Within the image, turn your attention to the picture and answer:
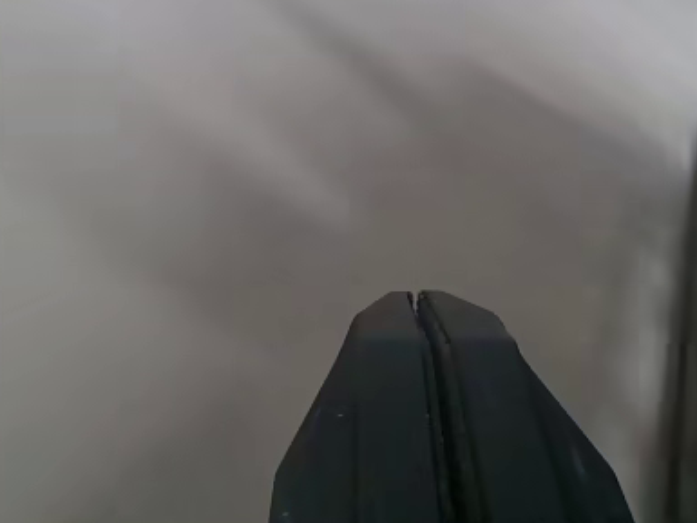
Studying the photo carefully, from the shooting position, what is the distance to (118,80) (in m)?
0.14

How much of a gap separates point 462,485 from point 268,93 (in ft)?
0.38

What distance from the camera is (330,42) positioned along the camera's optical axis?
0.18m

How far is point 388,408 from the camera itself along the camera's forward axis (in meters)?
0.07

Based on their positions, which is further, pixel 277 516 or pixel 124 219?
pixel 124 219

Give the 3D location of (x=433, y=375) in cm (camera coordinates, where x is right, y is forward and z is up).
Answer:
(0.9, 7.2, -1.1)

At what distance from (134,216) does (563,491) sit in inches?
3.44

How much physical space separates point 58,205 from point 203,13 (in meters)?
0.07

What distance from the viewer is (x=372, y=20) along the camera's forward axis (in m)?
0.20

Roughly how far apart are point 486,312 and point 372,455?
2.5 centimetres

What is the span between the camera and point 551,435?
0.217ft

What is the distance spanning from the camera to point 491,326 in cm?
7.8

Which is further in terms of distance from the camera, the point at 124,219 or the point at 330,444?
the point at 124,219

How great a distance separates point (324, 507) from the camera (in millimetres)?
60

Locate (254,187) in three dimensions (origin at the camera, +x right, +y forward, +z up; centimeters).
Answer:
(-1.8, 14.1, 1.5)

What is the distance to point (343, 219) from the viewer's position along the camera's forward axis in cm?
14.7

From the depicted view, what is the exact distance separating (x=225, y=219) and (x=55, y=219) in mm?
30

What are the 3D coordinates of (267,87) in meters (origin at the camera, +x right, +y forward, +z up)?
(-0.018, 0.161, 0.039)

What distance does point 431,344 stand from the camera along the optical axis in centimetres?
7.6

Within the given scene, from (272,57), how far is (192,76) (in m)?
0.02
